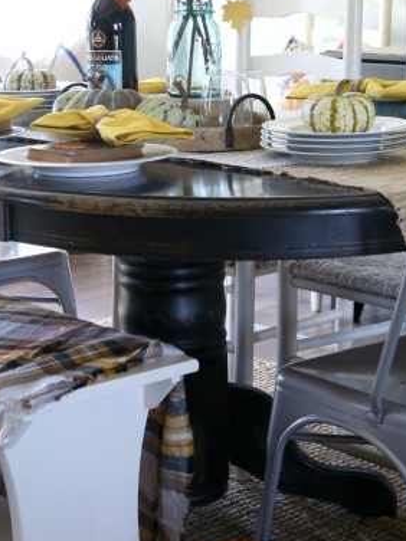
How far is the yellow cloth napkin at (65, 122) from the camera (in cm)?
190.7
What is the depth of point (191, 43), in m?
2.217
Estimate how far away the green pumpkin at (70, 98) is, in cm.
218.8
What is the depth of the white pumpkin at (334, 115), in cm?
185.8
